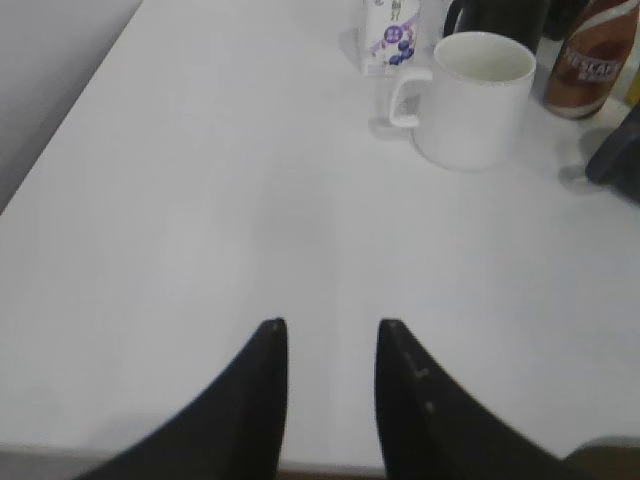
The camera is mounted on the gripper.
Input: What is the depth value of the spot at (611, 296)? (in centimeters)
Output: Roughly 35 centimeters.
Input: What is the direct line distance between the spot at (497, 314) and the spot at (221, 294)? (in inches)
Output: Approximately 7 inches.
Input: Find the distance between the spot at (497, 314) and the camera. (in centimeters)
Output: Approximately 33 centimeters.
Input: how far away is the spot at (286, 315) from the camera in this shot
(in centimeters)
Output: Maybe 33 centimeters.
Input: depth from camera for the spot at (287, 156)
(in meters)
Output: Maybe 0.44 meters.
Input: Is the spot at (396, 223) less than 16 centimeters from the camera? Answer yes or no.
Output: No.
